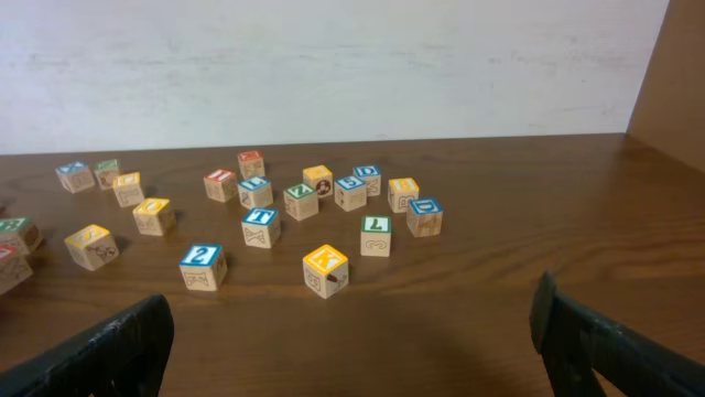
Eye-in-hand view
Operator: Tell me how much farther the gripper must advance to line up with the block seen at [326, 276].
a) 136 centimeters
b) 69 centimeters
c) 18 centimeters
d) 35 centimeters
Robot: c
Operator: The yellow cube seen at [155, 218], relative to the gripper: left side or right side?
a) right
b) left
Robot: b
Operator: if the hand moves 8.9 centimeters straight ahead, does it still fall short of the plain yellow-faced cube seen at [91, 246]
a) Yes
b) No
Robot: a
